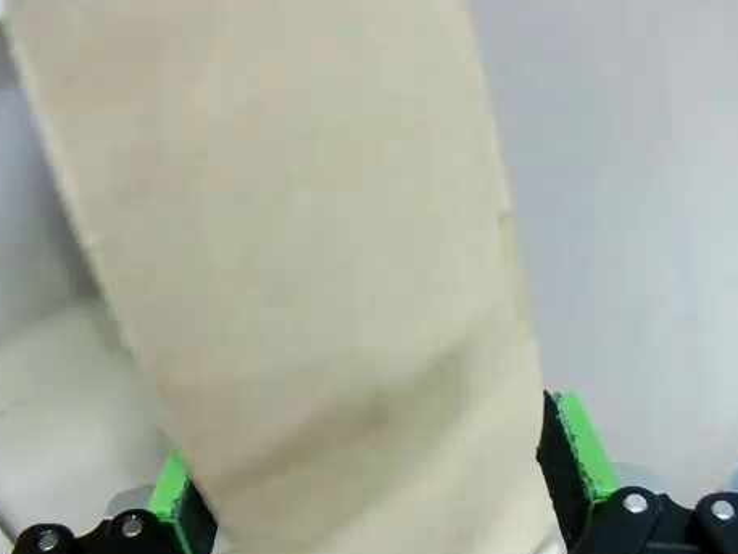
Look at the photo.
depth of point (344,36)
about 4.9 inches

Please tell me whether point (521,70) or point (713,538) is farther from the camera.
point (521,70)

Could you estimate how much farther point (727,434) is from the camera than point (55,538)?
about 16.4 inches

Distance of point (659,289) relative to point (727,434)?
about 9.7 inches

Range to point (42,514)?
about 9.0 inches

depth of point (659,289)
about 15.2 inches

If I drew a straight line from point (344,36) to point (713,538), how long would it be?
about 5.0 inches

